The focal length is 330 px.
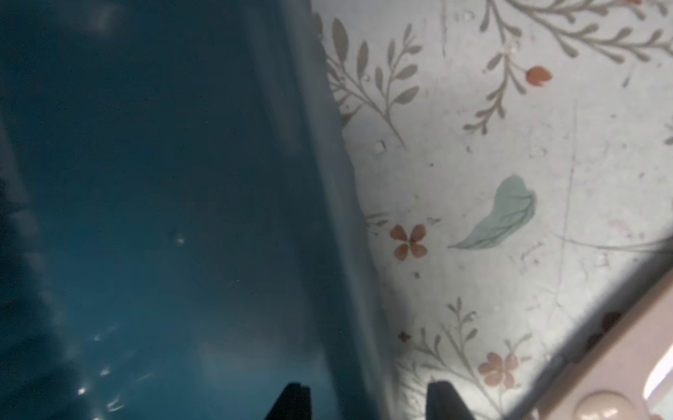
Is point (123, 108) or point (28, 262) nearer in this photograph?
point (123, 108)

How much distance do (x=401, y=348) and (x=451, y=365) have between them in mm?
17

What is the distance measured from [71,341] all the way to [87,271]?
0.116 ft

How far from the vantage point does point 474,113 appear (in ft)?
0.304

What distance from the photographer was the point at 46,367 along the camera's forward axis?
0.501 ft

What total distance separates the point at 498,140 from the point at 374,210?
42 mm

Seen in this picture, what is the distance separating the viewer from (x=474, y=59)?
9.0 cm

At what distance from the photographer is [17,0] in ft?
0.425

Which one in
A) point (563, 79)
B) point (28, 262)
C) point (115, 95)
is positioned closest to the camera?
point (563, 79)

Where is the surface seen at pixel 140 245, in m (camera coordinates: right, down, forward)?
(-0.076, 0.013, 0.136)

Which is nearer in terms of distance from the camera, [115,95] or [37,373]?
[115,95]

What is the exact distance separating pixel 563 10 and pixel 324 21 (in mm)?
66

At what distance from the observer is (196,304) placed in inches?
5.27

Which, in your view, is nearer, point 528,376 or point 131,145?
point 528,376

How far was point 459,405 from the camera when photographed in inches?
3.13

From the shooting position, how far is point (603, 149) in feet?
0.277

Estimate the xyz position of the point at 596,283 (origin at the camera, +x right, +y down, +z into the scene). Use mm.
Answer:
(77, 20, 90)

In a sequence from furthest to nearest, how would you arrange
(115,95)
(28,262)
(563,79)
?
(28,262)
(115,95)
(563,79)

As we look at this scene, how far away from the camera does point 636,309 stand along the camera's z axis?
85 mm

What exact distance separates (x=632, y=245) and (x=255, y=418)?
0.477ft

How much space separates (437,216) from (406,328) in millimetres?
38

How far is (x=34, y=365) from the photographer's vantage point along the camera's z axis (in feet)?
0.491

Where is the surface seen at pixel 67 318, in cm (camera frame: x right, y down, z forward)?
(-11.6, 4.4, 15.4)
